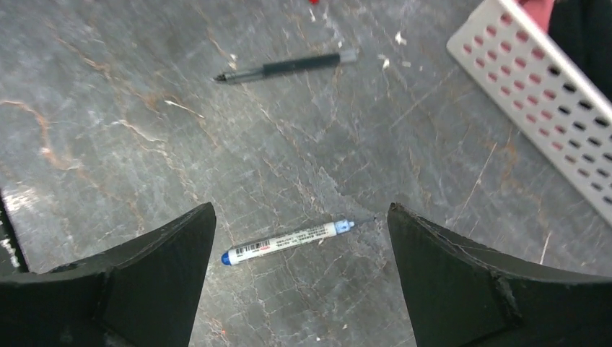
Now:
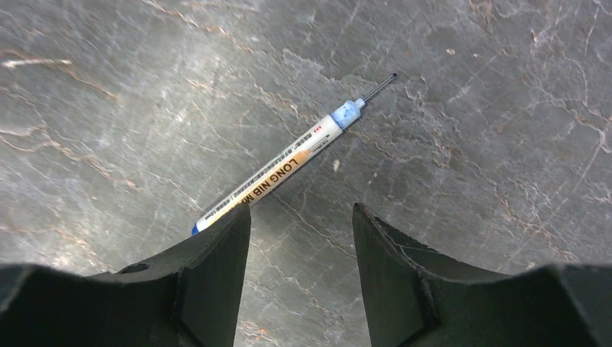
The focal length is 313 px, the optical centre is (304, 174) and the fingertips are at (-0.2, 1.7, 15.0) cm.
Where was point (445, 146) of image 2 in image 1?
[384, 257]
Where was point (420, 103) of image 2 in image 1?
[379, 227]
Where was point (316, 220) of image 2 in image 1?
[294, 269]
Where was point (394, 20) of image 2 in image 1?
[382, 179]
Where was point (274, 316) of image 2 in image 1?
[237, 324]
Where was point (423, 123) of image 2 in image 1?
[377, 239]
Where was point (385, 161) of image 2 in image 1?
[349, 251]
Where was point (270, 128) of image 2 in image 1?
[294, 203]
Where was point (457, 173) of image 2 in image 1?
[385, 276]
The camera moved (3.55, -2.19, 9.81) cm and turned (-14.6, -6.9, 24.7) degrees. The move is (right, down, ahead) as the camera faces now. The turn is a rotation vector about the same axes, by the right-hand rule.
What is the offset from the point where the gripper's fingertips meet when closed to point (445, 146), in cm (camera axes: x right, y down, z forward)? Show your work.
Same point in image 1: (384, 257)
Lens distortion: small
Corrected for the turn = (384, 257) rotated by (14.6, 6.9, -24.7) degrees = (434, 130)
Parallax in y = 130 - 146 = -16 px
Pixels from centre = 130 - 174 = -44 px
Depth = (focal length * move down - pixels from centre * move ahead) / parallax = (313 * (-2.19) - (-44) * 9.81) / (-16) = (-685.47 - (-431.64)) / (-16) = -253.83 / (-16) = 15.9 cm
Right of the camera = (x - centre x) * depth / focal length = (445 - 304) * 15.9 / 313 = 7.2 cm
Down from the camera = (y - centre y) * depth / focal length = (146 - 174) * 15.9 / 313 = -1.4 cm
From the fingertips = (right, down, depth) - fingertips = (7.2, -1.4, 15.9) - (-0.2, 1.7, 15.0) = (7.4, -3.1, 0.9) cm
Is that point where the fingertips would close? no
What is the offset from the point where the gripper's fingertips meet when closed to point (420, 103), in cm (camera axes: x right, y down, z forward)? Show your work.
Same point in image 1: (379, 227)
Lens distortion: small
Corrected for the turn = (379, 227) rotated by (14.6, 6.9, -24.7) degrees = (418, 103)
Parallax in x = 418 - 420 = -2 px, too small to triangulate
Estimated depth: about 14.9 cm
Right of the camera = (x - centre x) * depth / focal length = (420 - 304) * 14.9 / 313 = 5.5 cm
Down from the camera = (y - centre y) * depth / focal length = (103 - 174) * 14.9 / 313 = -3.4 cm
From the fingertips = (right, down, depth) - fingertips = (5.5, -3.4, 14.9) - (-0.2, 1.7, 15.0) = (5.7, -5.1, -0.1) cm
Is that point where the fingertips would close? no
